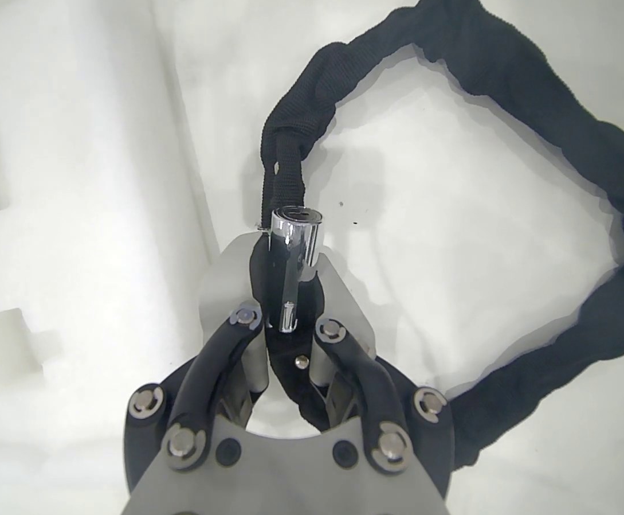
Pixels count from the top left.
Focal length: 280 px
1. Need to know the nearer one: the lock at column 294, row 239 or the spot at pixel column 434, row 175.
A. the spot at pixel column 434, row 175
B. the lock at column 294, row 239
B
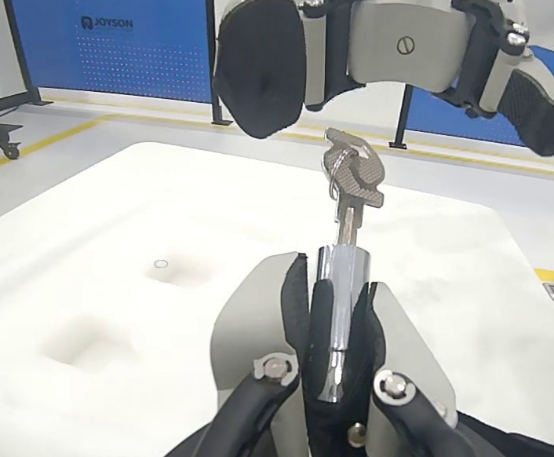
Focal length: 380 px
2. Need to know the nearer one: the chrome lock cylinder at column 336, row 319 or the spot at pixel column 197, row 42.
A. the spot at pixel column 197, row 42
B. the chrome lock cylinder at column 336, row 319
B
